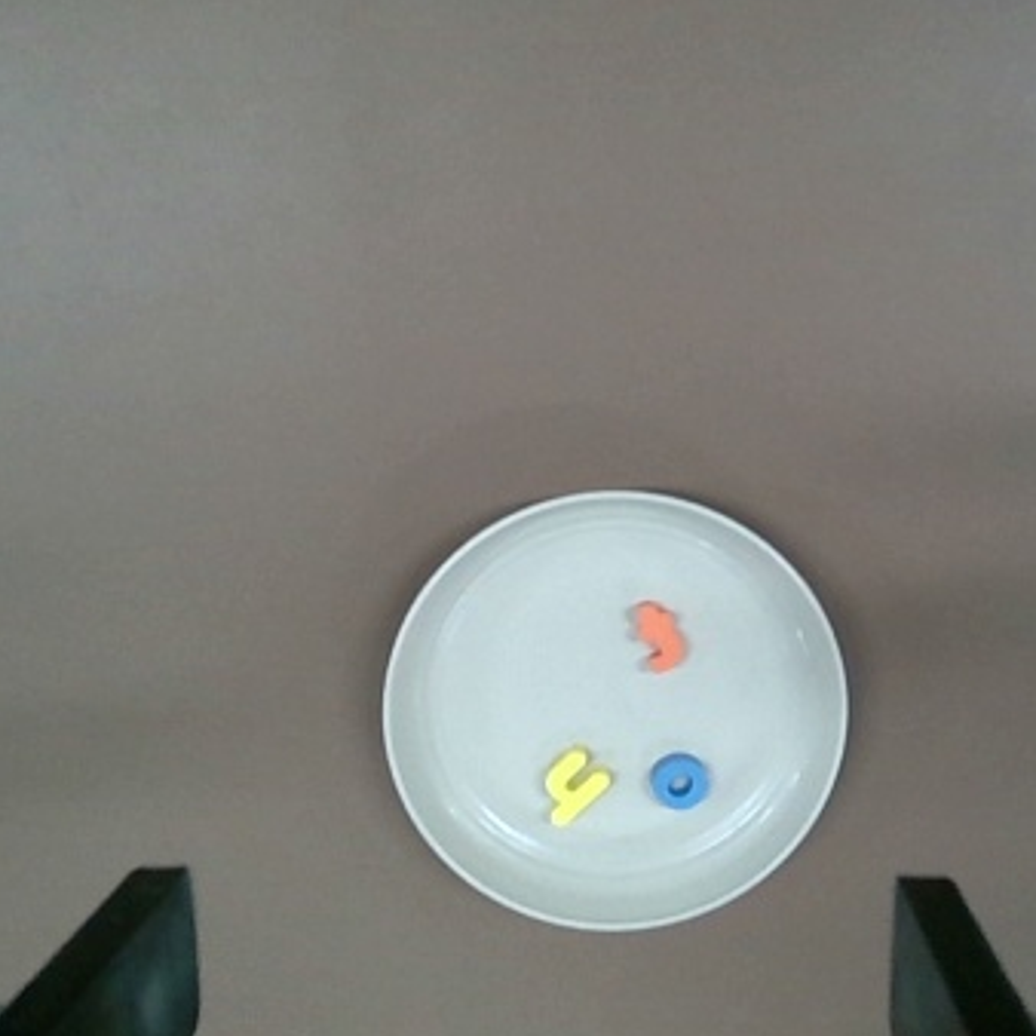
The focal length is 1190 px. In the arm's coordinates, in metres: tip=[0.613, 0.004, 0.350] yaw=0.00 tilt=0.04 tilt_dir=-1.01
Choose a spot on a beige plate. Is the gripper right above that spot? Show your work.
Beige plate: pixel (476, 648)
Going straight down, the gripper lands at: (583, 497)
Error right in the image ~ -0.048 m
Error up in the image ~ -0.068 m
Image right, in the arm's axes = (cos(yaw), sin(yaw)) = (cos(0.00), sin(0.00)) = (1.000, 0.000)
Image up, in the arm's axes = (-sin(yaw), cos(yaw)) = (0.000, 1.000)
Move = error right * image right + error up * image up = -0.048 * (1.000, 0.000) + (-0.068) * (0.000, 1.000) = (-0.048, -0.068) m
Target = tip + move = (0.613, 0.004) + (-0.048, -0.068) = (0.565, -0.064) m
Distance to move = sqrt((-0.048)**2 + (-0.068)**2) = 0.083 m
Lined up (within 0.02 m)? 0.083 >= 0.02, so no
